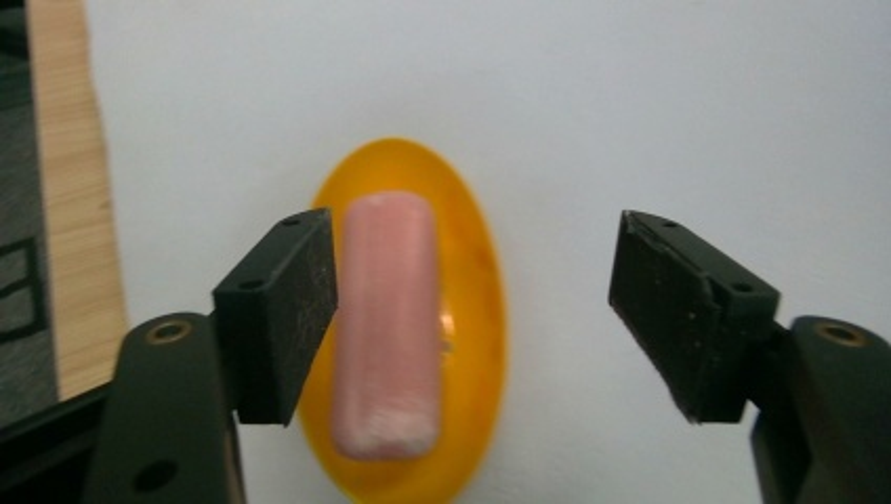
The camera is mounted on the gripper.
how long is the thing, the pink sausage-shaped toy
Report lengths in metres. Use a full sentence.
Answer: Measured end to end, the pink sausage-shaped toy is approximately 0.08 meters.
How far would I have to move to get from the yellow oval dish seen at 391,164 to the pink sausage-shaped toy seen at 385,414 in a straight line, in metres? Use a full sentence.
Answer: The segment joining the yellow oval dish seen at 391,164 and the pink sausage-shaped toy seen at 385,414 has a length of 0.09 meters.
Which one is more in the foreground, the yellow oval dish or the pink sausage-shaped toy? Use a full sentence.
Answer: Of the pink sausage-shaped toy and the yellow oval dish, the one nearer the lens is the pink sausage-shaped toy.
